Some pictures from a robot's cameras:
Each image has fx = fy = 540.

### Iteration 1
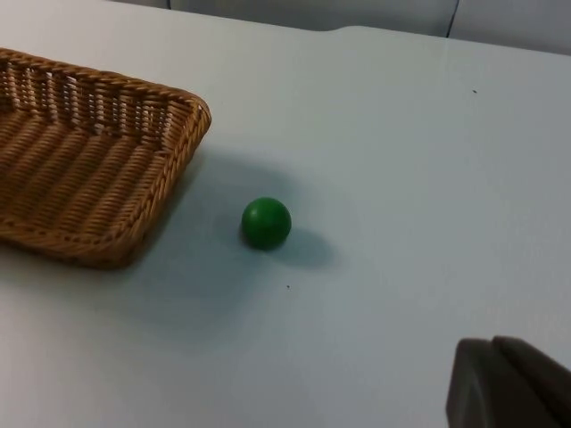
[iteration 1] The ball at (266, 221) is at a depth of 472 millimeters.

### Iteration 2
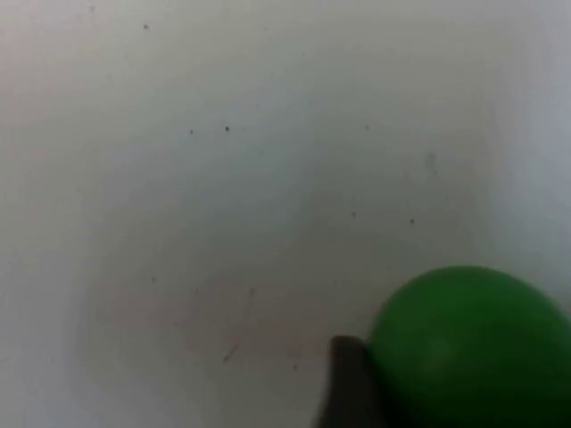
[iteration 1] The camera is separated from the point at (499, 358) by 106 millimeters.

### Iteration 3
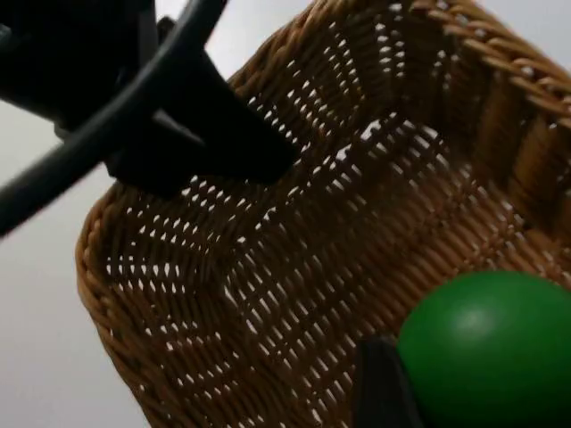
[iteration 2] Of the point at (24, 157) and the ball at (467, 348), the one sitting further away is the point at (24, 157).
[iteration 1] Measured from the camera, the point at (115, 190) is 519 millimeters away.
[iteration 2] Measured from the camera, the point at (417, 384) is 97 millimeters away.
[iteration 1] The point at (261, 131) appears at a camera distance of 605 millimeters.
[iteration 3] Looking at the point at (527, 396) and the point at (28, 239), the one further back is the point at (28, 239).
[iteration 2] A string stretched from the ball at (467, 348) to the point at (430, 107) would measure 61 millimeters.
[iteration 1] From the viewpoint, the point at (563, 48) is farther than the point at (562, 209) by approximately 204 millimeters.
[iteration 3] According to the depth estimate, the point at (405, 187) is 330 millimeters from the camera.
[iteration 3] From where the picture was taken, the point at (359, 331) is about 308 millimeters away.
